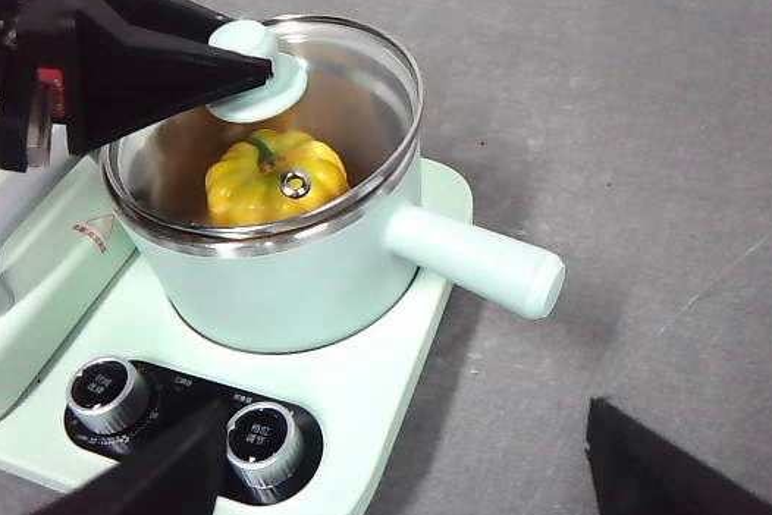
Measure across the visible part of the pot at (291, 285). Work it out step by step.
Actual size ≈ 14.6 cm
Edges: (191, 325), (418, 158)
Size in the image = √((418 − 191)² + (325 − 158)²) = 282 px
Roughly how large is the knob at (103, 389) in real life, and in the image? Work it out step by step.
Actual size ≈ 3.6 cm
Edges: (83, 367), (133, 423)
Size in the image = √((133 − 83)² + (423 − 367)²) = 75 px
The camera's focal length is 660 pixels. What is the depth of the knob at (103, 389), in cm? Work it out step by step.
Distance from the camera = focal length × actual size ÷ size in the image = 660 × 3.6 ÷ 75 = 31.7 cm
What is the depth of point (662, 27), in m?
0.606
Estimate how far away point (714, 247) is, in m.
0.440
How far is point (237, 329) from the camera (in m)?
0.330
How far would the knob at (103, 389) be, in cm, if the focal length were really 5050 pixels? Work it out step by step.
Distance from the camera = focal length × actual size ÷ size in the image = 5050 × 3.6 ÷ 75 = 242.4 cm
